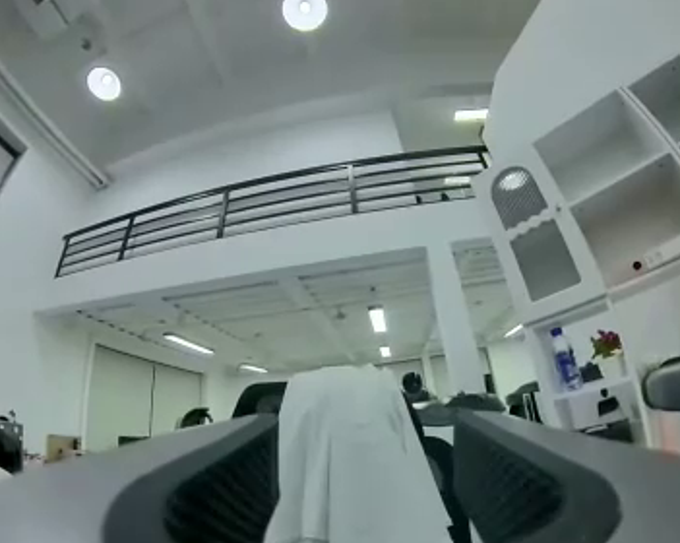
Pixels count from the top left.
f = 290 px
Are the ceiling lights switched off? No, they're on.
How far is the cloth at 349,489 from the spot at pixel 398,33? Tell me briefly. They're about 4.81 meters apart.
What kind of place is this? It's an indoor, office-like space with white walls, a high ceiling and a railed mezzanine.
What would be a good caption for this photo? A white cloth is seen between dark gripper parts in a bright, high-ceilinged room with an upper level.
